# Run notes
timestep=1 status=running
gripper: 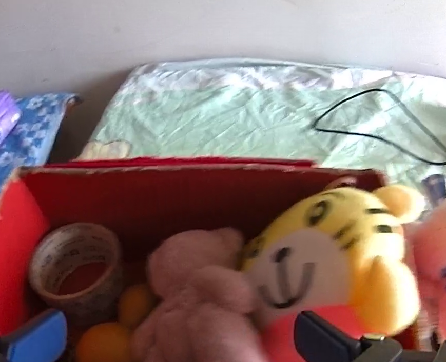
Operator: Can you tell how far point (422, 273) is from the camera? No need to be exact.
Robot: 264mm
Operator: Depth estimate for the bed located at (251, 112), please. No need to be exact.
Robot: 562mm
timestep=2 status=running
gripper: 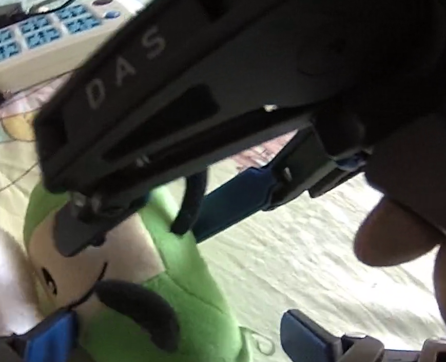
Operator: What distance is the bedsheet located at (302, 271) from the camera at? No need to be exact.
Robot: 222mm
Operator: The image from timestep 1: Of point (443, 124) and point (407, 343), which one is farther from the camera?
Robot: point (443, 124)
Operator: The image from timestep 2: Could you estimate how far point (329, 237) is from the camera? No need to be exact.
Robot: 240mm
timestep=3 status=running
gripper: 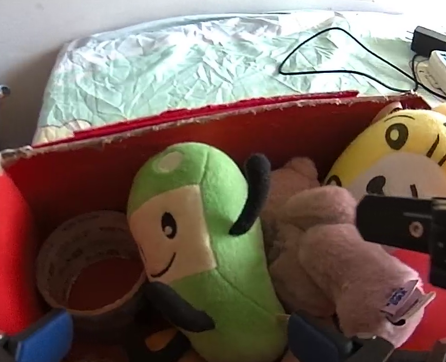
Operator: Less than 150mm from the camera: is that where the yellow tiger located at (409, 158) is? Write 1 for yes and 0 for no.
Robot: 0
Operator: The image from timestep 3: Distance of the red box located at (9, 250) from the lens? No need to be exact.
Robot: 195mm
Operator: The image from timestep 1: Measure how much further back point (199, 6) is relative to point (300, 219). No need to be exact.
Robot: 368mm
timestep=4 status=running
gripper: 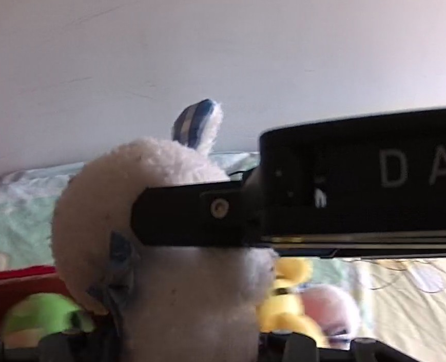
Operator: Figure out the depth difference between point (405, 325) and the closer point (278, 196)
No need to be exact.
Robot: 337mm
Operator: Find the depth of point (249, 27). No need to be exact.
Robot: 654mm
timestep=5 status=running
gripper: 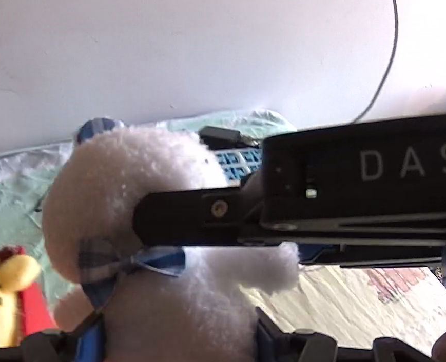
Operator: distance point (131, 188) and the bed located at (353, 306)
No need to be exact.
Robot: 341mm
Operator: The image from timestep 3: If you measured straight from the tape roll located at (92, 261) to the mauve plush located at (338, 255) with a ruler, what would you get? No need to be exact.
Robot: 207mm
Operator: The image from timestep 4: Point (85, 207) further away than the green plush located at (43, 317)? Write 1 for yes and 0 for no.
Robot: 0
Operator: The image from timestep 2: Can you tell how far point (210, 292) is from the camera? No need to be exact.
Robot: 151mm
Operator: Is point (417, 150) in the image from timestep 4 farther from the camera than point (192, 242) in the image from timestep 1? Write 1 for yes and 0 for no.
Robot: 0
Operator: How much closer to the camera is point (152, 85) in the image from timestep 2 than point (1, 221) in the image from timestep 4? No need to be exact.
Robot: 454mm
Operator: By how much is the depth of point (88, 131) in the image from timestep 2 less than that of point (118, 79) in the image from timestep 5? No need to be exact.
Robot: 581mm
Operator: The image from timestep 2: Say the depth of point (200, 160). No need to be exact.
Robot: 89mm
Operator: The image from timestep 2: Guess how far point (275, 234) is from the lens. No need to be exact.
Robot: 238mm
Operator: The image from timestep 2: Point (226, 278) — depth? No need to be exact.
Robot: 215mm
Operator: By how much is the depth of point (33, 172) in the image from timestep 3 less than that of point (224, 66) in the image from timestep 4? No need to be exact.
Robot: 457mm
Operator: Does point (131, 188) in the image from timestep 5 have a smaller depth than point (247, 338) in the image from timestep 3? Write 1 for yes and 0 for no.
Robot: 1
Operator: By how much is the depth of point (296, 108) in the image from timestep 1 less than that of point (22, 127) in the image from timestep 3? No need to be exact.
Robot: 121mm
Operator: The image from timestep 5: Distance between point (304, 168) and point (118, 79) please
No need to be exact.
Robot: 634mm
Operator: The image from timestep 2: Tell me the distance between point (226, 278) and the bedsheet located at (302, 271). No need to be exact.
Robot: 47mm
